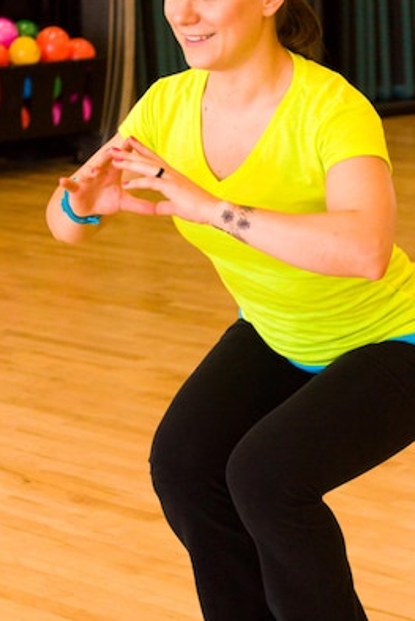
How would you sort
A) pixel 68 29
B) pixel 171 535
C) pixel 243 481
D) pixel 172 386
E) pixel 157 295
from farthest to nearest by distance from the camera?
pixel 68 29
pixel 157 295
pixel 172 386
pixel 171 535
pixel 243 481

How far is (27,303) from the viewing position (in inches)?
289

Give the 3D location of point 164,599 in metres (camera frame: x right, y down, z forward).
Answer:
(-0.07, 0.49, 4.27)

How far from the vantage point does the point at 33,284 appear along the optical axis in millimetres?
7655

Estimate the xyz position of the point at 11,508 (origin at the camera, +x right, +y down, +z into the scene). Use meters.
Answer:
(-0.38, 0.39, 4.96)

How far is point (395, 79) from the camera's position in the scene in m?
12.4

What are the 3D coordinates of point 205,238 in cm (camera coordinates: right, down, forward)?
(0, -9, 314)

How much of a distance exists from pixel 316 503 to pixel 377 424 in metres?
0.13

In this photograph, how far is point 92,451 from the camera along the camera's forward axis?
5.45 m

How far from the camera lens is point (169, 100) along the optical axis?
3297 mm

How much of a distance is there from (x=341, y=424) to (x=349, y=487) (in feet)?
6.89

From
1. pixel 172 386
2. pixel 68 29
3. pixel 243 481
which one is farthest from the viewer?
pixel 68 29

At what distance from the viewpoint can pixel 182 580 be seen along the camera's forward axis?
439 centimetres

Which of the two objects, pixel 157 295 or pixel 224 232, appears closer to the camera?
pixel 224 232

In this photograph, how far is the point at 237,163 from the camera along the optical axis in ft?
10.3

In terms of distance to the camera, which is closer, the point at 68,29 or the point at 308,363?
the point at 308,363

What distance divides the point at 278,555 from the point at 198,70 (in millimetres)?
660

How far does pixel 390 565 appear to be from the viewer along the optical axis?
14.6 ft

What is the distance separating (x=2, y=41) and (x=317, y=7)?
211cm

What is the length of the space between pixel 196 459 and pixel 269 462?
0.55 ft

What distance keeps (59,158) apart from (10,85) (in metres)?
0.99

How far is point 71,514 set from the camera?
16.1ft

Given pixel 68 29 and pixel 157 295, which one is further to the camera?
pixel 68 29
